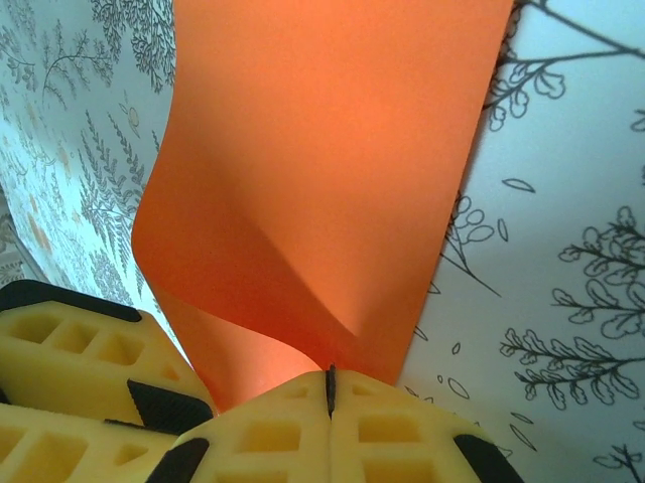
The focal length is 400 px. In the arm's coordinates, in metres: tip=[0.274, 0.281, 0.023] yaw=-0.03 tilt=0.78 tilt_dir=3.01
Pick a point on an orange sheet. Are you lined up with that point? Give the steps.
Orange sheet: pixel (296, 205)
Going straight down, the gripper lands at: (361, 368)
Error right in the image ≈ -0.021 m
Error up in the image ≈ 0.039 m
Image right, in the arm's axes = (cos(yaw), sin(yaw)) = (cos(-0.03), sin(-0.03)) = (1.000, -0.030)
Image up, in the arm's axes = (-sin(yaw), cos(yaw)) = (0.030, 1.000)
Move = error right * image right + error up * image up = -0.021 * (1.000, -0.030) + 0.039 * (0.030, 1.000) = (-0.020, 0.040) m
New position = tip + move = (0.274, 0.281) + (-0.020, 0.040) = (0.254, 0.321) m
Distance to move = sqrt((-0.020)^2 + 0.040^2) = 0.045 m
Lined up (within 0.02 m)? 0.045 >= 0.02, so no
